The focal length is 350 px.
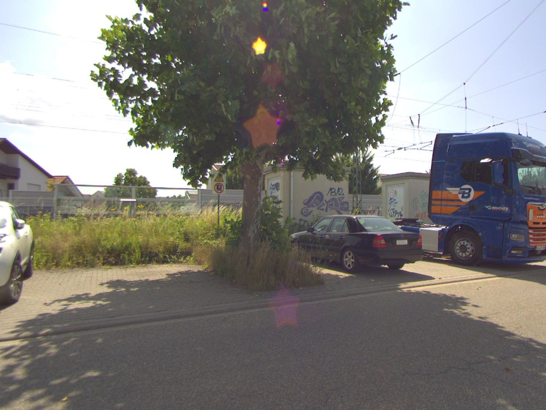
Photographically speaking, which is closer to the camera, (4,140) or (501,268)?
(501,268)

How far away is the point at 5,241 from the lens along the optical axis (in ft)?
17.6

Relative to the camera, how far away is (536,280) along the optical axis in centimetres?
757

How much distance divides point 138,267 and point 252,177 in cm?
361

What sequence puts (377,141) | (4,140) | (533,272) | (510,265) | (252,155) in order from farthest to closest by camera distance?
(4,140), (510,265), (533,272), (377,141), (252,155)

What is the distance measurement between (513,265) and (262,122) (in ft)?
25.7

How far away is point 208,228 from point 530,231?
939cm

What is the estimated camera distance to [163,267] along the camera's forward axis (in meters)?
8.76

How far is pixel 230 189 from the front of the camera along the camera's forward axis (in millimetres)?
30052

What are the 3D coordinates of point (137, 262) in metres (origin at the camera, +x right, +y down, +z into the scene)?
(-3.65, 1.48, 9.48)

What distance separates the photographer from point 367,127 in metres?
7.35

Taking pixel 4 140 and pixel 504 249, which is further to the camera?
pixel 4 140

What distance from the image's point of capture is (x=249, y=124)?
8.26m

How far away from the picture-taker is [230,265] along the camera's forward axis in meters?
7.27

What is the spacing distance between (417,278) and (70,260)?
8436 millimetres

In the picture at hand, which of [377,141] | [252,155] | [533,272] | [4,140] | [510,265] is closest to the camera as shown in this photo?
[252,155]

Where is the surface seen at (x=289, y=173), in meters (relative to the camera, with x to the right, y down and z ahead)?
(0.63, -1.13, 13.01)

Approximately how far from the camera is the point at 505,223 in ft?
29.2

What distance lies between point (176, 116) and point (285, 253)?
132 inches

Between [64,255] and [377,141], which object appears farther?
[64,255]

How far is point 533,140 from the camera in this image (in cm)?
982

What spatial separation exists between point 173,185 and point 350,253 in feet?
72.8

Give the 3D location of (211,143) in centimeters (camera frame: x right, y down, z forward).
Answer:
(-156, -150, 890)
